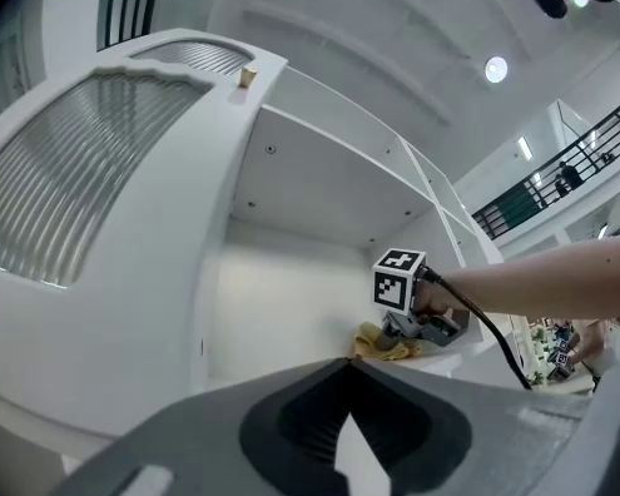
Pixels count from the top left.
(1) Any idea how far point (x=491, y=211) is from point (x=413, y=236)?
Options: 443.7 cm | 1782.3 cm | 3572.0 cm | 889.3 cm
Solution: 443.7 cm
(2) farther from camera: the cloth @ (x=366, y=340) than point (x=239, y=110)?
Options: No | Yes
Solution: Yes
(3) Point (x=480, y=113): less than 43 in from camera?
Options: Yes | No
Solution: No
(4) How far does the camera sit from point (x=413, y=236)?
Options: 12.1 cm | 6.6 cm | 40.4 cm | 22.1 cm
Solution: 40.4 cm
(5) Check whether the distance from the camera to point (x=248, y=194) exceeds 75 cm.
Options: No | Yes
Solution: No
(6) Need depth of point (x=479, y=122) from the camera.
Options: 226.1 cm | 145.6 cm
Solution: 226.1 cm
